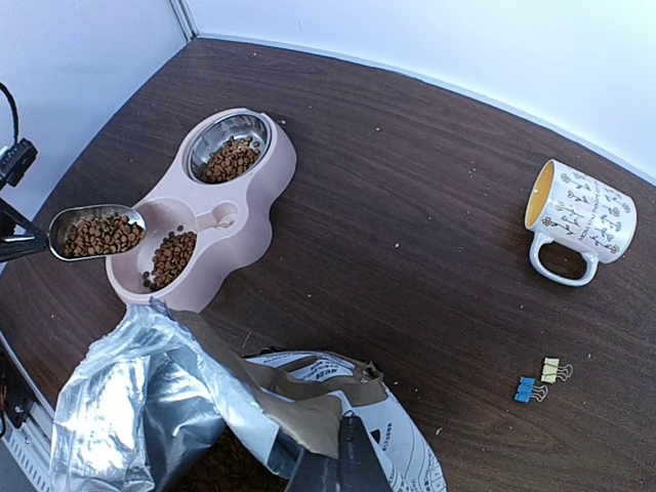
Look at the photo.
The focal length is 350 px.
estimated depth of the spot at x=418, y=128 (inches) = 18
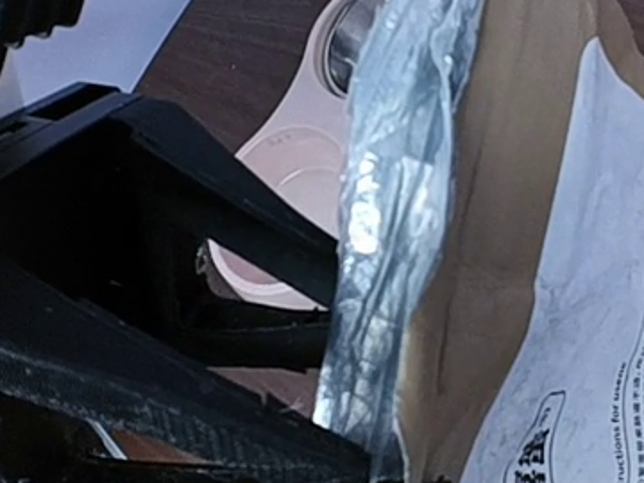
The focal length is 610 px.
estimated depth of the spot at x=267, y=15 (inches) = 24
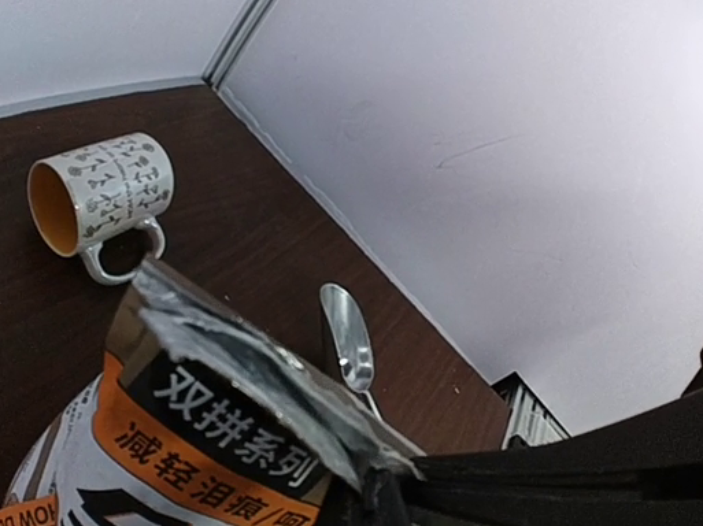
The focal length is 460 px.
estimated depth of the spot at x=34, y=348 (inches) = 12
